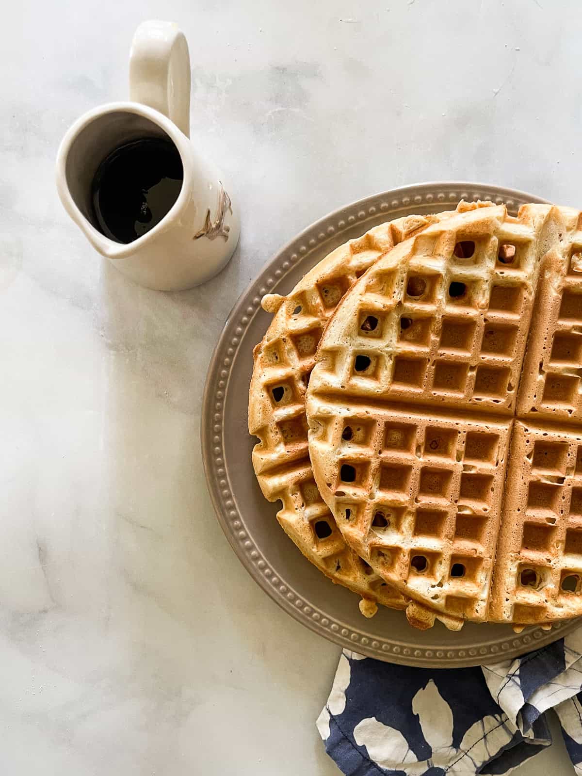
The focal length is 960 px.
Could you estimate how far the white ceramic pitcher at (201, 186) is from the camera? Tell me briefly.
Depth: 14.8 in.
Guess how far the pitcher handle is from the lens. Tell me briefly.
Estimated at 13.7 in.
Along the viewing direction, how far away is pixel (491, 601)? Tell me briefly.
About 15.4 in from the camera.
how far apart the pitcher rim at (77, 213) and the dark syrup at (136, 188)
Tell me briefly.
Approximately 2.1 in.
